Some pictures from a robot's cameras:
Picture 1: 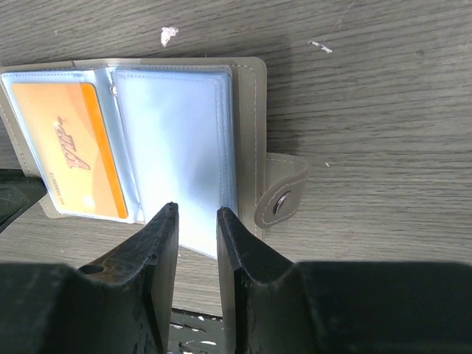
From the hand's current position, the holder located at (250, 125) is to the right.
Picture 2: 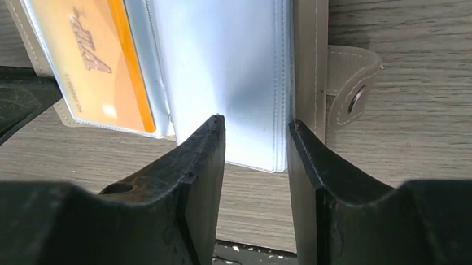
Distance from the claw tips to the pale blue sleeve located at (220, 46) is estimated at 37 millimeters.
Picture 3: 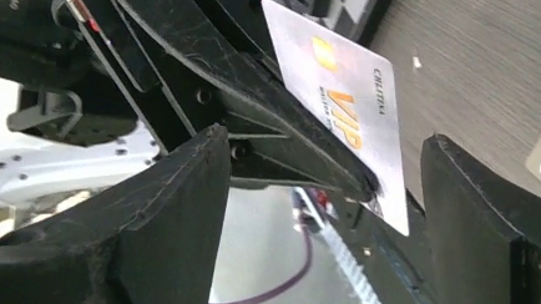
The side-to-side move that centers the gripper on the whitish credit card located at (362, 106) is 11 millimeters right.
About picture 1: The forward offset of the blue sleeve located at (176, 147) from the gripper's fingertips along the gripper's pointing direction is 23 millimeters.
